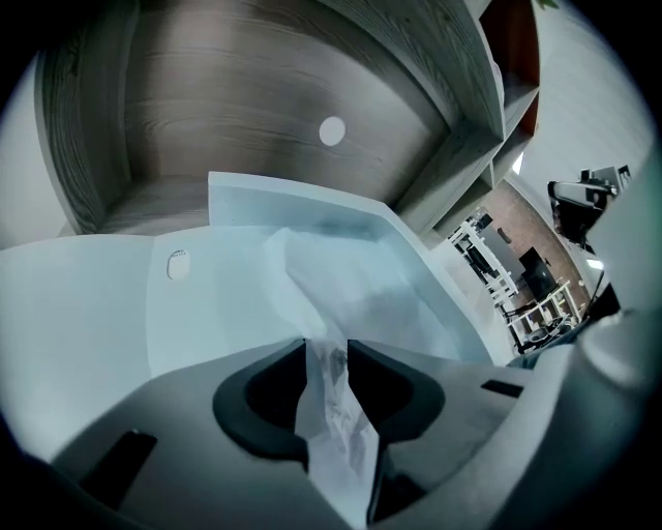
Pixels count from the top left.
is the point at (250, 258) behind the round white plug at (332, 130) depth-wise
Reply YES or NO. NO
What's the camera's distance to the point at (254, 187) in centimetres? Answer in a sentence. By my estimate, the point at (254, 187) is 10.9 cm from the camera.
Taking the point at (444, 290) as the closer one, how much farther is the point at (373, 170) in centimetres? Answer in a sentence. Behind the point at (444, 290), at a greater camera distance, sits the point at (373, 170), by 16.8 cm.
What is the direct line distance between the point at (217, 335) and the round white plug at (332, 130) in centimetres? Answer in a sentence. The Euclidean distance from the point at (217, 335) to the round white plug at (332, 130) measures 31.5 cm.
